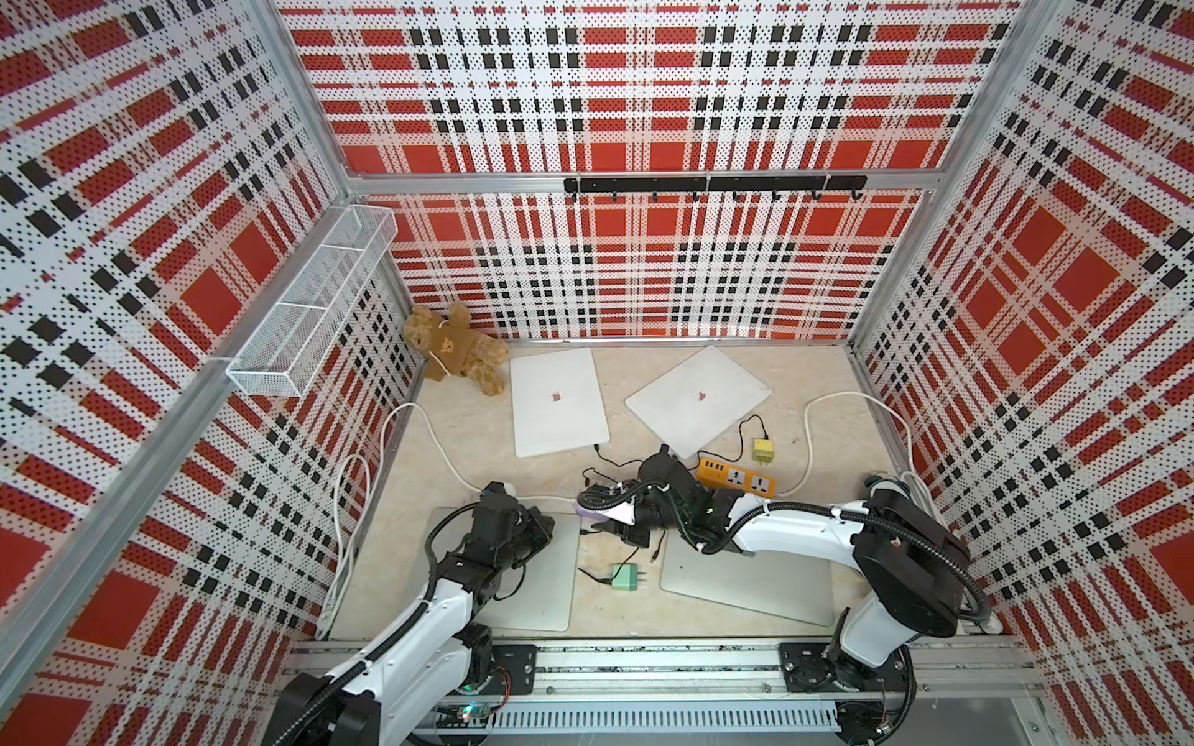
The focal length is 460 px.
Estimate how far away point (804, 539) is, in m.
0.522
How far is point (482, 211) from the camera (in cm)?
98.0
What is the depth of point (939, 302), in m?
0.960
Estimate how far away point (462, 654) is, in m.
0.620
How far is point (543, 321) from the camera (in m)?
1.252
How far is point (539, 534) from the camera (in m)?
0.773
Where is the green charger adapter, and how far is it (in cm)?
(628, 575), 82.7 cm
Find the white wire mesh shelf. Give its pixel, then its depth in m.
(293, 333), 0.725 m
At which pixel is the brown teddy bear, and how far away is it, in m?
(449, 345), 1.117 m
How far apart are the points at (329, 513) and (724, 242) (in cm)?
100.5
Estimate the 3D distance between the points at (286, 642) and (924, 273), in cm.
142.7
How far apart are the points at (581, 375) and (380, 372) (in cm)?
47.0
